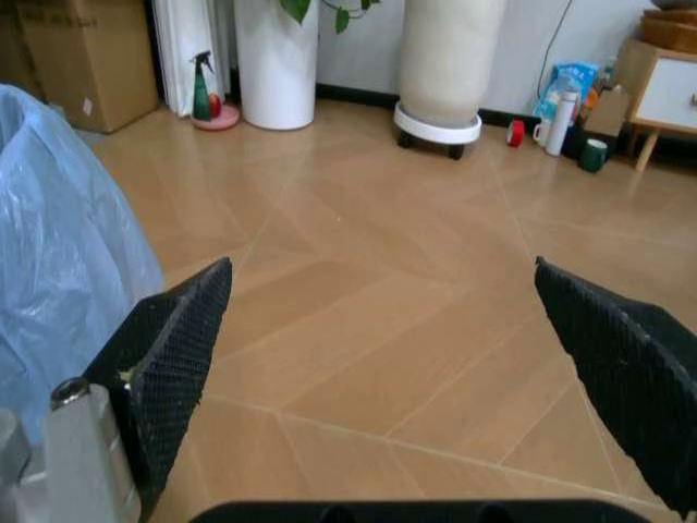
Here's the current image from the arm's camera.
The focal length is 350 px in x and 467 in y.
Is the surface at (375, 197) more than 60 cm from where the picture was taken? (Y/N) Y.
Which of the surface at (107, 93) and the surface at (286, 208) is at the greater distance from the camera? surface at (107, 93)
From where the camera stands, is the surface at (75, 46) or the surface at (491, 449) closer? surface at (491, 449)
Find the distance between the surface at (546, 233) and the camera. I need it in centimetres. 118.9
Please report the distance between the lens and the surface at (168, 265). I need it in centimetres. 90.9
